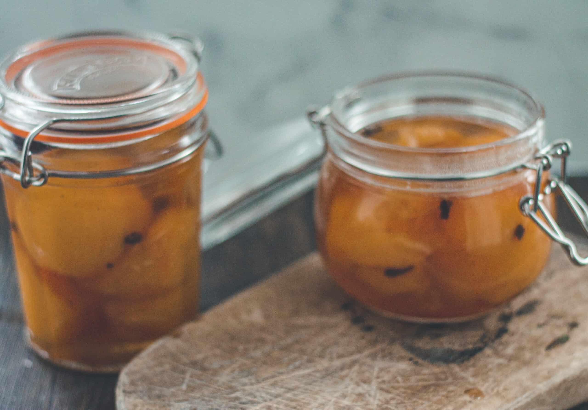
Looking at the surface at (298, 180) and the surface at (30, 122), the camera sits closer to the surface at (30, 122).
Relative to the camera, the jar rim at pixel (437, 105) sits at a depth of 486 mm.
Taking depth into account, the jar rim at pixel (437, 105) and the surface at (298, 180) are 131 mm apart.
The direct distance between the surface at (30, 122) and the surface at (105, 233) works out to 53 mm.
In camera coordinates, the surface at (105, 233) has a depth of 424 mm.
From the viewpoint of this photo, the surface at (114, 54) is 453 mm away.
